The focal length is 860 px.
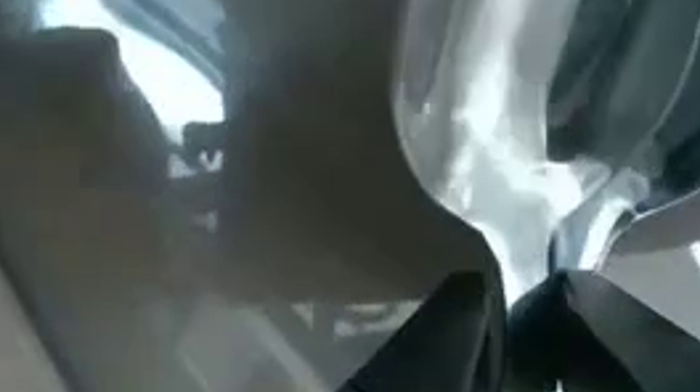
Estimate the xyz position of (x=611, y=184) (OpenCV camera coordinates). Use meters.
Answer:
(0.033, -0.002, 0.107)

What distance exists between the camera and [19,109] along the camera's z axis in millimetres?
114

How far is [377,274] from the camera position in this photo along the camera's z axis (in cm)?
12.2

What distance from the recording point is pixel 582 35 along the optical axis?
4.05 inches

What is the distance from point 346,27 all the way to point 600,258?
44 mm

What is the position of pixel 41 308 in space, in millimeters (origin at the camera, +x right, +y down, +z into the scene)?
(-41, 15, 122)

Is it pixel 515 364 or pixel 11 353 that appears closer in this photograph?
pixel 515 364

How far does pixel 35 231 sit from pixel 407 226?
49mm

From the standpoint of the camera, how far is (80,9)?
110 mm

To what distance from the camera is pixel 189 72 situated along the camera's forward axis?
0.113 metres

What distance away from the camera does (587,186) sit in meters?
0.107

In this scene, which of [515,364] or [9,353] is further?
[9,353]

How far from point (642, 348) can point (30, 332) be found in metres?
0.083

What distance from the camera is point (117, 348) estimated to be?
12.4 centimetres

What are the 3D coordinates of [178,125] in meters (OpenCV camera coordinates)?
(-0.022, -0.009, 0.115)

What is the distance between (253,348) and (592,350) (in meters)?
0.056

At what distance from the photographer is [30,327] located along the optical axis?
122mm

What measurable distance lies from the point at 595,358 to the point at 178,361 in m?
0.063

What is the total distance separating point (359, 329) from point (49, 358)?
1.66 inches

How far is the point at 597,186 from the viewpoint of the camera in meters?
0.107
